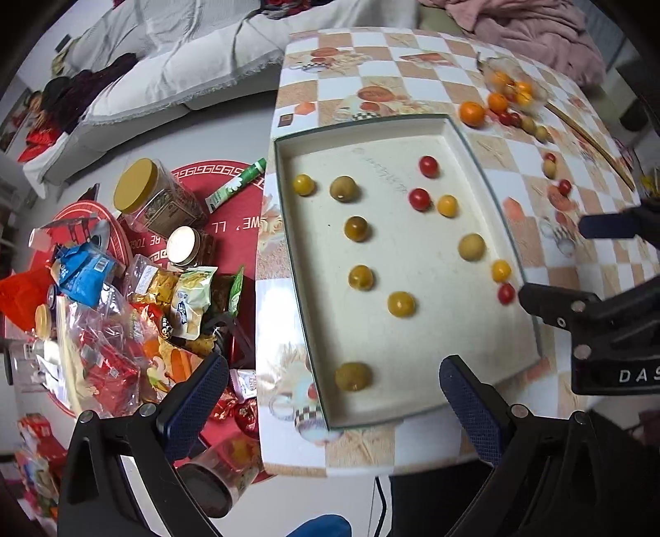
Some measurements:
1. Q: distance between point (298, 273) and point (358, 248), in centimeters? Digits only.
6.2
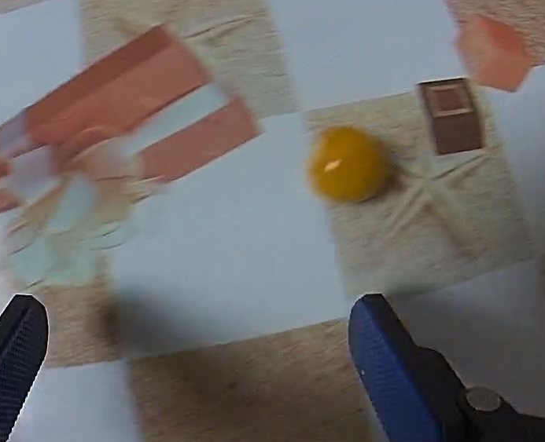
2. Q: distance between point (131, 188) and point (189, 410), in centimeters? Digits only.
6.8
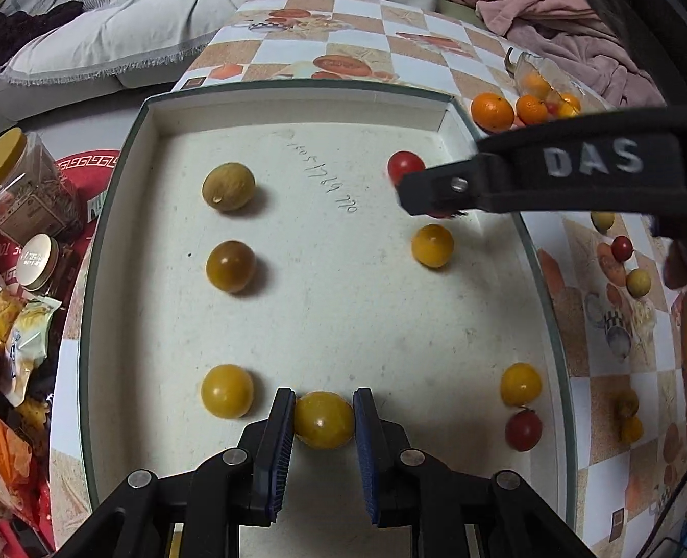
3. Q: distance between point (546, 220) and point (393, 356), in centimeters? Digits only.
17.1
